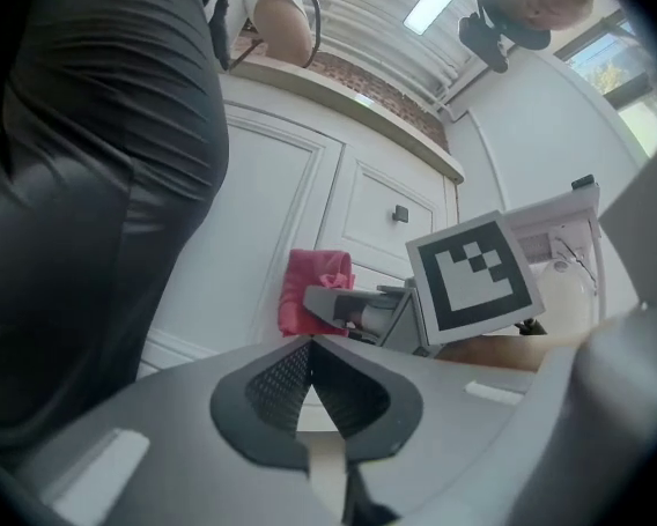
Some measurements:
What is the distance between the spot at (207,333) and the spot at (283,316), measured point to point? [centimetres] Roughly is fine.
11 centimetres
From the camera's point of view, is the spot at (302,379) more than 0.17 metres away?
No
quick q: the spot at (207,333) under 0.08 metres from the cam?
No
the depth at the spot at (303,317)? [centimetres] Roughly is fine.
18 centimetres
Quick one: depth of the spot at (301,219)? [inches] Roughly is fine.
10 inches
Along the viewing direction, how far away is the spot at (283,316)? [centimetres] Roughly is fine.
19 centimetres
